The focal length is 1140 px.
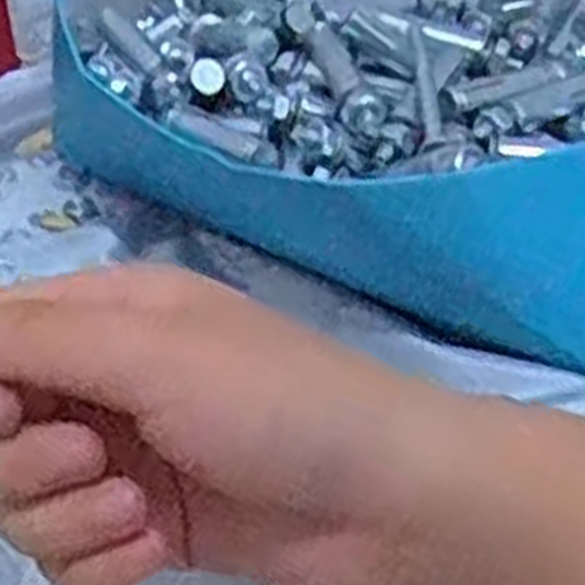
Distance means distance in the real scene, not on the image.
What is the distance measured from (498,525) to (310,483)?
0.147ft

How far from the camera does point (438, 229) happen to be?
36.5 cm

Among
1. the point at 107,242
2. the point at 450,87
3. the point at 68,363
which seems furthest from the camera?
the point at 107,242

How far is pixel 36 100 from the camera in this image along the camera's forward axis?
52.0 cm

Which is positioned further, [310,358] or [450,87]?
[450,87]

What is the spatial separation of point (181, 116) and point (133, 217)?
0.09 meters

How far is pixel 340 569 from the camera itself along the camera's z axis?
242 millimetres

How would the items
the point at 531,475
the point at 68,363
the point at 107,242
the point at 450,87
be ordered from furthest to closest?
the point at 107,242, the point at 450,87, the point at 531,475, the point at 68,363

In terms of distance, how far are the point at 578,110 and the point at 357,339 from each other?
0.11 meters

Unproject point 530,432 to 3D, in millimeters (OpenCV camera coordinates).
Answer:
(51, 30, 246)

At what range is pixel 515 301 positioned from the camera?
37.3 centimetres

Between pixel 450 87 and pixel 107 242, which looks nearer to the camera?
pixel 450 87

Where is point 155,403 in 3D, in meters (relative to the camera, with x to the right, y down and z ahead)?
(-0.027, 0.022, 0.220)

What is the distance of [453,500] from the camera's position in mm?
236

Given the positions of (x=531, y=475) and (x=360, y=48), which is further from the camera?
(x=360, y=48)

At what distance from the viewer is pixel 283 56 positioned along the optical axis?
1.333ft

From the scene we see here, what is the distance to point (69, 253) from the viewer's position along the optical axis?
17.52 inches

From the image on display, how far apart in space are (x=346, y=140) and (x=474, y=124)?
4.1 centimetres

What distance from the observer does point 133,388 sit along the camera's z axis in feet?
0.72

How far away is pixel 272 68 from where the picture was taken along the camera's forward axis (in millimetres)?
407

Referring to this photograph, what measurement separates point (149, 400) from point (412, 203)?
6.45 inches

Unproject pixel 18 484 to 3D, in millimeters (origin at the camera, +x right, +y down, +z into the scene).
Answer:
(-55, 39, 229)

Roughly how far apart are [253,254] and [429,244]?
0.09 m
